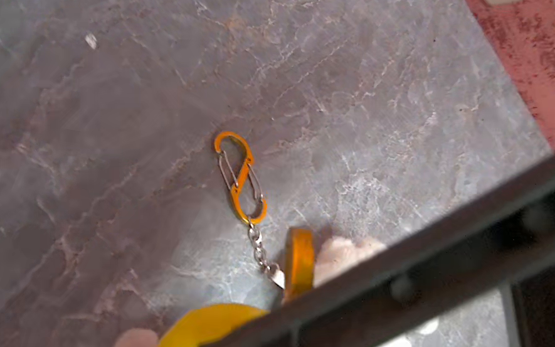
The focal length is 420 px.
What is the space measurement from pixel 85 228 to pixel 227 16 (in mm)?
168

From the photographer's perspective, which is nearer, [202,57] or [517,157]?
[202,57]

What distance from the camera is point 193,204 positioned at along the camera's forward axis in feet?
0.764

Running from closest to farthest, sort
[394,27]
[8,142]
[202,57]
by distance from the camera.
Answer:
[8,142] < [202,57] < [394,27]

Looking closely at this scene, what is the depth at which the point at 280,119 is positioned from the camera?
29.2 cm

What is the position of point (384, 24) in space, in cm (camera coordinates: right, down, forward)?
(10.1, -12.8, 40.6)

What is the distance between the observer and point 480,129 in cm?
43.8

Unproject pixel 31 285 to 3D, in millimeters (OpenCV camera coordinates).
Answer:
(-103, 45, 179)

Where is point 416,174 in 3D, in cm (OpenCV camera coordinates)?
(11.7, 0.2, 35.1)

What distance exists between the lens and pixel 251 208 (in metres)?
0.251

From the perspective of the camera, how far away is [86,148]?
215mm

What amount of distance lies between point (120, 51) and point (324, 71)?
0.500ft

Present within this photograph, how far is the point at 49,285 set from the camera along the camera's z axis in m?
0.183

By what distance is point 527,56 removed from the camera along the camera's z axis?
1.843 feet

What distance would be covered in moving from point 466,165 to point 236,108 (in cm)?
24.4

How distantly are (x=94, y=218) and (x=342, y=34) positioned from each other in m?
0.250

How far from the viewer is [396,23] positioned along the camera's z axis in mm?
420

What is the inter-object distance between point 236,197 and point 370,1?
0.839ft

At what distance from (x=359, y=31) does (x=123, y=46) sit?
0.697 feet

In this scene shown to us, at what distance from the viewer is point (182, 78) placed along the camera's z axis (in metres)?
0.261

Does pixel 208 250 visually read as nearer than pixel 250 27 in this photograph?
Yes

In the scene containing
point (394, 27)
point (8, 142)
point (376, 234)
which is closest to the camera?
point (8, 142)

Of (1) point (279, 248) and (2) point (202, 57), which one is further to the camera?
(2) point (202, 57)
